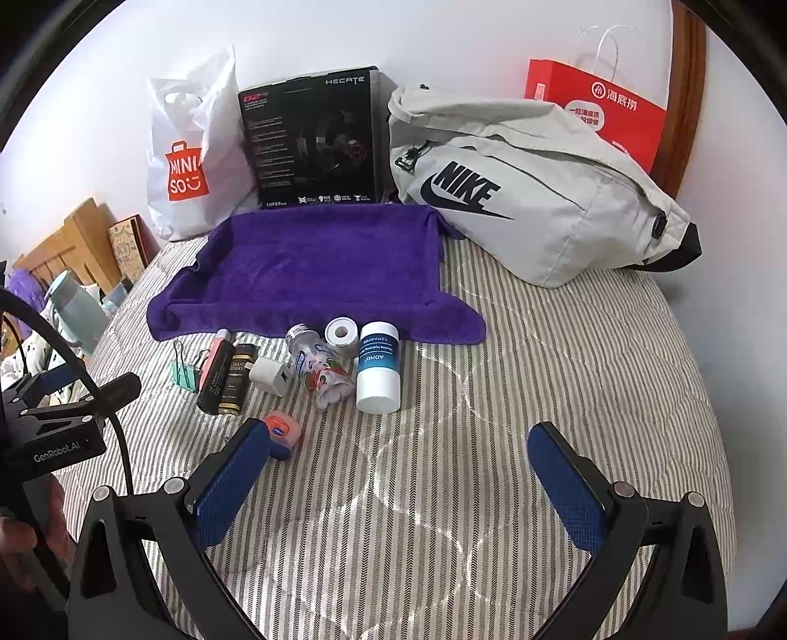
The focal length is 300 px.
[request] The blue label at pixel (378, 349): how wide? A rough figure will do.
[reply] Approximately 3 cm.
